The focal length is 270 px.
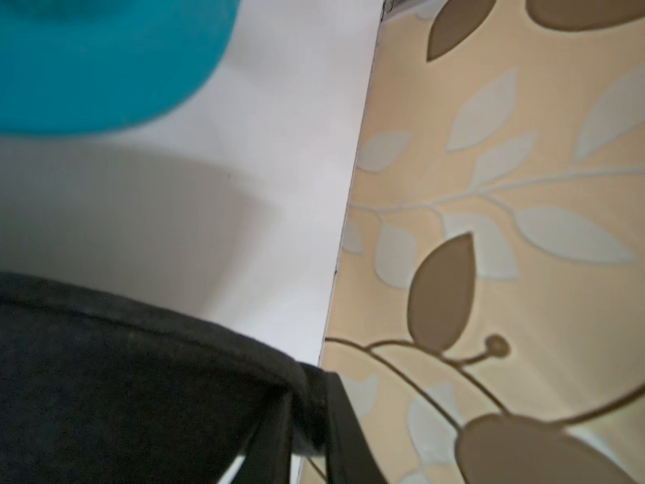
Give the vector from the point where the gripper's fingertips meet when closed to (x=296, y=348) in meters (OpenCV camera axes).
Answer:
(-0.015, 0.036, 0.137)

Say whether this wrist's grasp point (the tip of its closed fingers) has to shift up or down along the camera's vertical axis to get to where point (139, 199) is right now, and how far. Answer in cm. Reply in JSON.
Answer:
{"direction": "up", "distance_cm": 6.8}

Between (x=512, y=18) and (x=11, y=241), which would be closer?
(x=11, y=241)

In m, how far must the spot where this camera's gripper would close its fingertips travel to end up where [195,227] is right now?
0.104

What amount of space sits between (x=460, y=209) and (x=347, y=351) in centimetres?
18.6

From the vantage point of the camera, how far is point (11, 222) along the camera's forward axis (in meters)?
0.096

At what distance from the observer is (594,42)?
22.8 centimetres

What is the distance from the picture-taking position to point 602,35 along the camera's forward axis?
22.6 cm

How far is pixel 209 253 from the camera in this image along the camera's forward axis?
0.528 ft

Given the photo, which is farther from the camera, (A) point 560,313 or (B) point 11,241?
(A) point 560,313

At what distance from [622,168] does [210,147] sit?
0.284m

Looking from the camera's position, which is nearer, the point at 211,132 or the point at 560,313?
the point at 211,132

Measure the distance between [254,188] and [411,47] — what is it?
282mm

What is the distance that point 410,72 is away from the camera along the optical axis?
1.067 ft

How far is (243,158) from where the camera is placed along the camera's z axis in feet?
0.563

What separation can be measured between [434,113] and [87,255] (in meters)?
0.322

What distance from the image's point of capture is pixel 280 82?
0.188m

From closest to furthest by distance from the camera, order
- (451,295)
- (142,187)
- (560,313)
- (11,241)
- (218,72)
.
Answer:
1. (11,241)
2. (142,187)
3. (218,72)
4. (560,313)
5. (451,295)

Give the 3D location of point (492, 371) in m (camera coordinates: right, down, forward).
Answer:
(0.138, 0.099, 0.234)

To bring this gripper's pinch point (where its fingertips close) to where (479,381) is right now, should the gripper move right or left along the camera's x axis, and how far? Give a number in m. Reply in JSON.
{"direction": "right", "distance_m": 0.137}

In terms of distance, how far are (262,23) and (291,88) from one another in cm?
4.0

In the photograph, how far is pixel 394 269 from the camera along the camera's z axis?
29.9cm

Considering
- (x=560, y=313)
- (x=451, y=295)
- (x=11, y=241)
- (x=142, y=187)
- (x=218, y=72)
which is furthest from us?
(x=451, y=295)

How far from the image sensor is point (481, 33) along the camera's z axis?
0.284m

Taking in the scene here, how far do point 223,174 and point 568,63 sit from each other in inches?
11.55

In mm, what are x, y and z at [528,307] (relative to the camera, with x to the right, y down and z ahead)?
(161, 48, 226)

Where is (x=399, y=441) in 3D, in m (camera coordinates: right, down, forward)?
(0.072, 0.179, 0.269)
